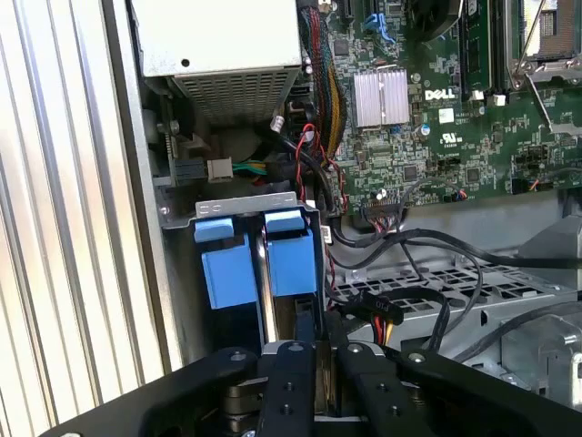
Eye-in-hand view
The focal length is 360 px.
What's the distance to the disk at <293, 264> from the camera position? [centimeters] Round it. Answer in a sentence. From where the picture was taken, the disk at <293, 264> is about 16 cm away.
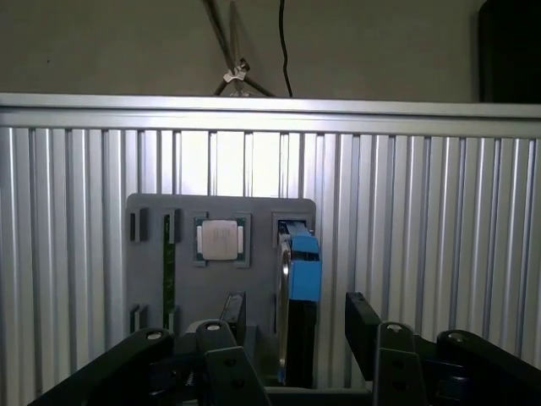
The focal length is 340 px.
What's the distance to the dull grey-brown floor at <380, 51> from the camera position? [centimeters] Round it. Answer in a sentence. From where the picture was taken, the dull grey-brown floor at <380, 51> is about 113 cm away.
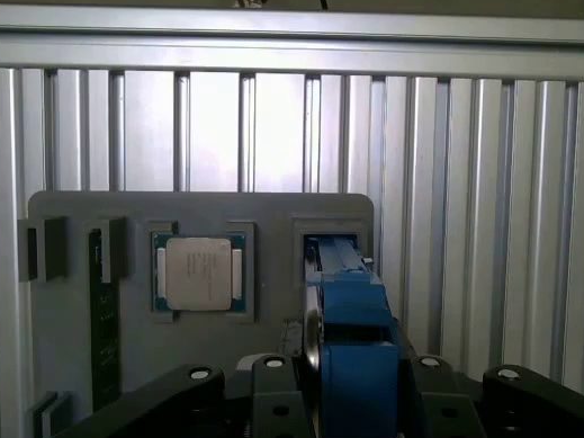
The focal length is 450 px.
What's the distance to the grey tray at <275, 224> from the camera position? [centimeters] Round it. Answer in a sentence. From where the picture was taken, the grey tray at <275, 224> is about 26 cm away.
